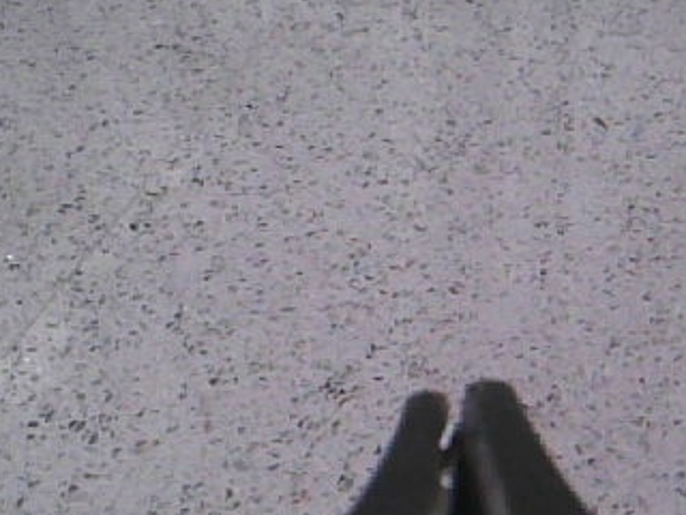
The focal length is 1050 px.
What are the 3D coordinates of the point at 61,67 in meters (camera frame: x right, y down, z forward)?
(-0.095, -0.065, 0.367)

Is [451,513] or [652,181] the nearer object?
[451,513]

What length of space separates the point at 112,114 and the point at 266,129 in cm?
5.0

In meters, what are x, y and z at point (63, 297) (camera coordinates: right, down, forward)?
(-0.076, 0.010, 0.304)

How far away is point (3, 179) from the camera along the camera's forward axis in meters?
0.333

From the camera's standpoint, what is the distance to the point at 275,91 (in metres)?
0.357

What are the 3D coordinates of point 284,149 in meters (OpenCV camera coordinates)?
(-0.019, -0.035, 0.339)

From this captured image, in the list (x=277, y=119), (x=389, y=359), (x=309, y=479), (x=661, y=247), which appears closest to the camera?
(x=309, y=479)

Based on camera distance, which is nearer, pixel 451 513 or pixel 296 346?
pixel 451 513

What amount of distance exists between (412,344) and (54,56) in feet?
0.556

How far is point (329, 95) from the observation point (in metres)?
0.356

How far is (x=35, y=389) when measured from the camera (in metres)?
0.284

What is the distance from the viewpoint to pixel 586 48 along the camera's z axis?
1.212 feet

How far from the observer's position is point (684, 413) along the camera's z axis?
0.272 m

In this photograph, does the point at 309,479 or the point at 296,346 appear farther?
the point at 296,346

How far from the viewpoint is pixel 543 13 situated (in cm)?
38.3

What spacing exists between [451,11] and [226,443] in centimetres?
19.0

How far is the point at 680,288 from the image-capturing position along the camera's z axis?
298 mm

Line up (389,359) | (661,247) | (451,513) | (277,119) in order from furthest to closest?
(277,119) → (661,247) → (389,359) → (451,513)

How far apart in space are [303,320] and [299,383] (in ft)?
0.067

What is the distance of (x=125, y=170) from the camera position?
1.098 ft
